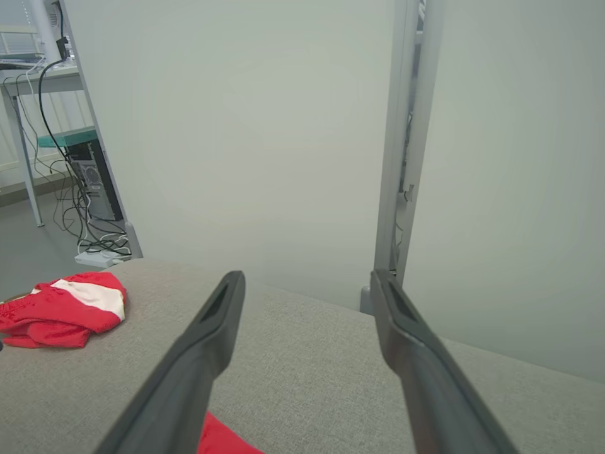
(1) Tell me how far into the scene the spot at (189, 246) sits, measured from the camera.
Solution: 1048 mm
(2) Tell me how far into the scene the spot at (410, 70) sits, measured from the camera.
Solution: 546 mm
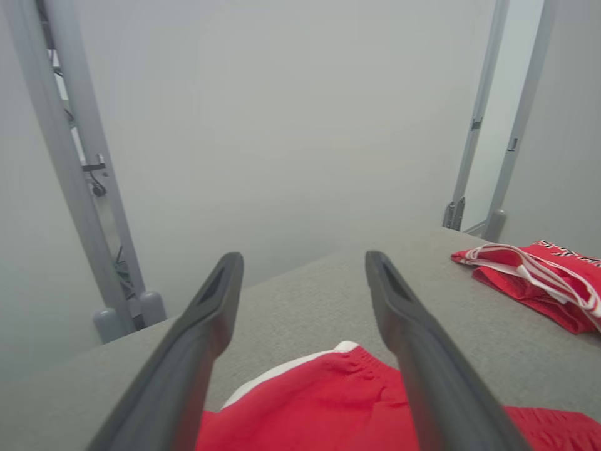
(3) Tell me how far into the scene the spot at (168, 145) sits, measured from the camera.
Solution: 517 mm
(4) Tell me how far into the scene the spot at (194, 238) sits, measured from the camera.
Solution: 607 mm
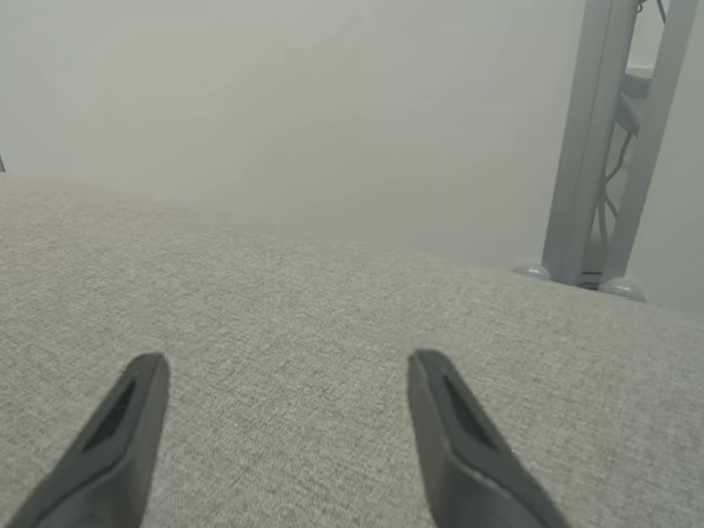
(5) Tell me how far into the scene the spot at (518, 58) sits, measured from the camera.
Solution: 513 mm
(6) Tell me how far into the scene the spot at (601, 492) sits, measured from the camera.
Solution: 156 mm
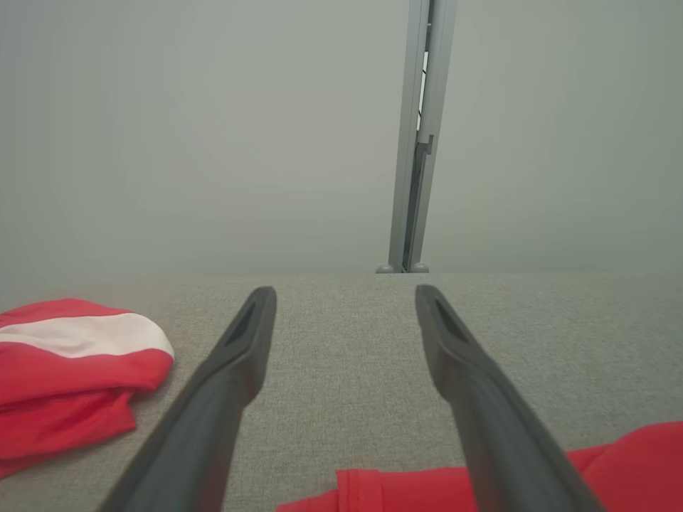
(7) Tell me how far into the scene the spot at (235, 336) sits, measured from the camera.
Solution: 86 mm
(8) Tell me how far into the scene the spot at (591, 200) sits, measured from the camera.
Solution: 692 mm
